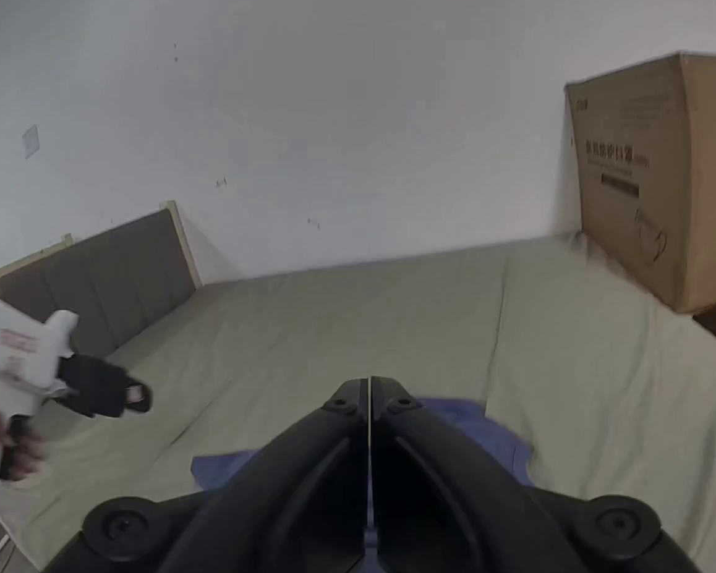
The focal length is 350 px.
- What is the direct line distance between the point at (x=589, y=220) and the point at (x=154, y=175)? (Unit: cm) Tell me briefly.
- Best guess: 166.7 cm.
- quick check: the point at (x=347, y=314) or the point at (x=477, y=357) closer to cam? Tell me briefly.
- Going with the point at (x=477, y=357).
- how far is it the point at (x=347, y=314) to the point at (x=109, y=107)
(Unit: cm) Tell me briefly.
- About 142.5 cm, straight-line.
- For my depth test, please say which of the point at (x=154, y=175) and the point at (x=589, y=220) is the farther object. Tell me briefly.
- I'd go with the point at (x=154, y=175).
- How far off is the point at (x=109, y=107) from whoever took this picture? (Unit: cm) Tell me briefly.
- It's about 118.6 cm away.
